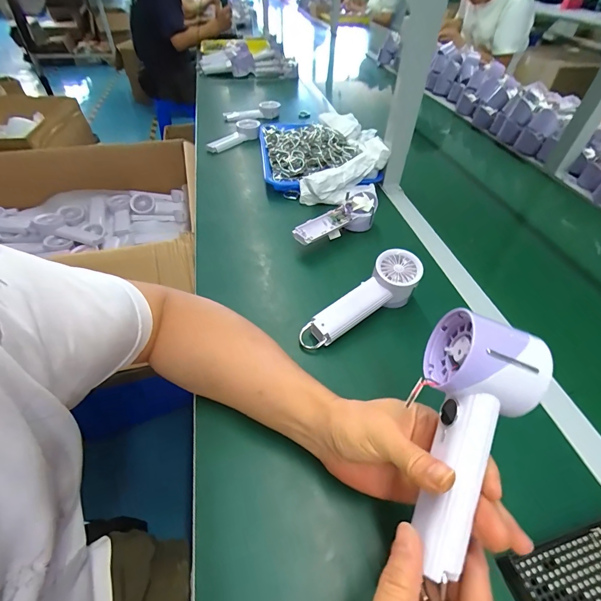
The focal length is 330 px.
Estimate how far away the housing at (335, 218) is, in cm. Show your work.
Edges: (296, 240), (376, 195)
Real span ≈ 16.3 cm
Span in the image = √((376 - 296)² + (240 - 195)²) = 92 px
Depth = focal length × real span / span in the image = 330 × 16.3 / 92 = 58.5 cm
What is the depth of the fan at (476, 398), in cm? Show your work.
Edges: (538, 338), (425, 581)
Real span ≈ 18.5 cm
Span in the image = √((538 - 425)² + (581 - 338)²) = 268 px
Depth = focal length × real span / span in the image = 330 × 18.5 / 268 = 22.8 cm
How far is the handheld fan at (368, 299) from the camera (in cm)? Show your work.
Edges: (309, 350), (413, 253)
Real span ≈ 19.3 cm
Span in the image = √((413 - 309)² + (350 - 253)²) = 142 px
Depth = focal length × real span / span in the image = 330 × 19.3 / 142 = 44.9 cm
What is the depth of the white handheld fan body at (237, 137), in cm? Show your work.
Edges: (206, 146), (260, 125)
Real span ≈ 15.1 cm
Span in the image = √((260 - 206)² + (146 - 125)²) = 58 px
Depth = focal length × real span / span in the image = 330 × 15.1 / 58 = 85.9 cm
